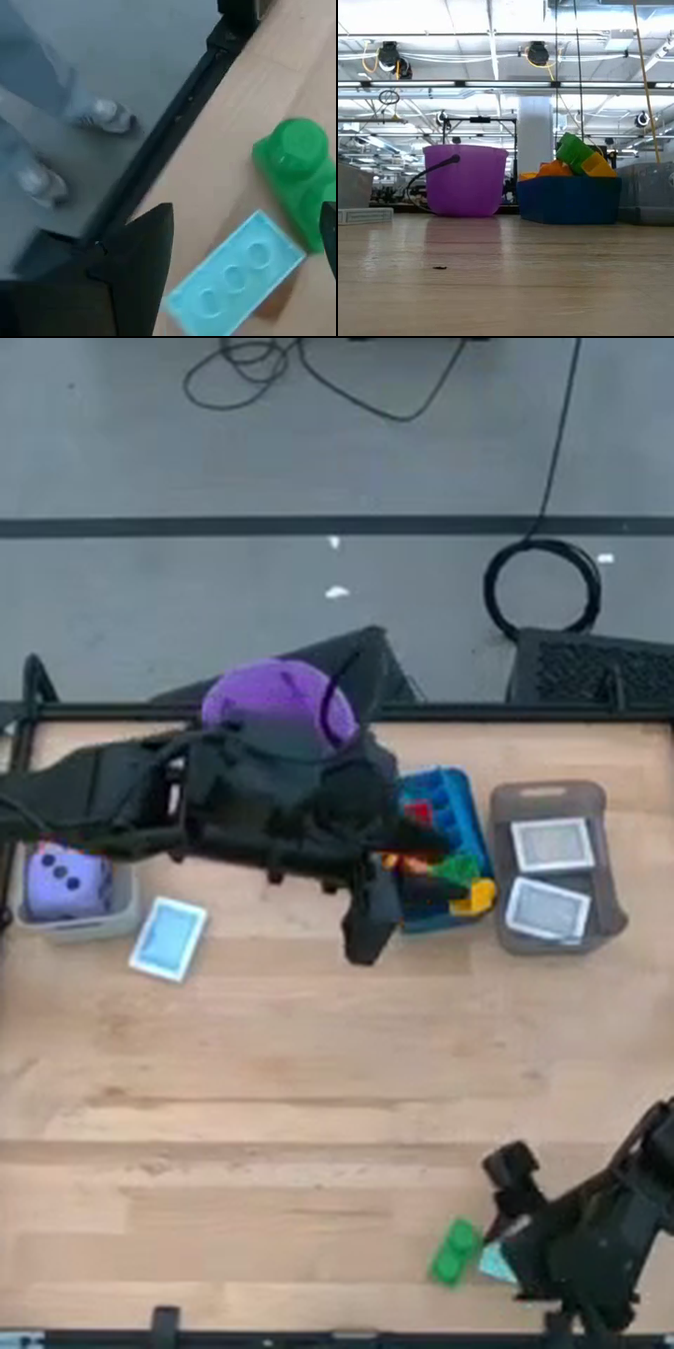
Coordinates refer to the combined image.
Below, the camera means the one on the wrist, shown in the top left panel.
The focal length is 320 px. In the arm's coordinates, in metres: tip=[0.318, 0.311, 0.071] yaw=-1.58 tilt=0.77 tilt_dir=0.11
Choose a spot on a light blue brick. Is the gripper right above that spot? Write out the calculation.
Light blue brick: pixel (233, 276)
Going straight down, the gripper lands at: (248, 239)
Error right in the picture ≈ -0.008 m
Error up in the picture ≈ -0.017 m
Picture right, in the arm's axes = (cos(yaw), sin(yaw)) = (cos(-1.58), sin(-1.58)) = (-0.009, -1.000)
Picture up, in the arm's axes = (-sin(yaw), cos(yaw)) = (1.000, -0.009)
Move = error right × picture right + error up × picture up = -0.008 × (-0.009, -1.000) + (-0.017) × (1.000, -0.009) = (-0.017, 0.008) m
Target = tip + move = (0.318, 0.311) + (-0.017, 0.008) = (0.301, 0.319) m
Distance to move = √((-0.017)² + 0.008²) = 0.019 m
Lined up (within 0.02 m)? 0.019 < 0.02, so yes
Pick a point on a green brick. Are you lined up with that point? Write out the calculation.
Green brick: pixel (307, 178)
Going straight down, the gripper lands at: (248, 239)
Error right in the picture ≈ 0.028 m
Error up in the picture ≈ 0.023 m
Picture right, in the arm's axes = (cos(yaw), sin(yaw)) = (cos(-1.58), sin(-1.58)) = (-0.009, -1.000)
Picture up, in the arm's axes = (-sin(yaw), cos(yaw)) = (1.000, -0.009)
Move = error right × picture right + error up × picture up = 0.028 × (-0.009, -1.000) + 0.023 × (1.000, -0.009) = (0.023, -0.028) m
Target = tip + move = (0.318, 0.311) + (0.023, -0.028) = (0.341, 0.283) m
Distance to move = √(0.023² + (-0.028)²) = 0.036 m
Lined up (within 0.02 m)? 0.036 ≥ 0.02, so no
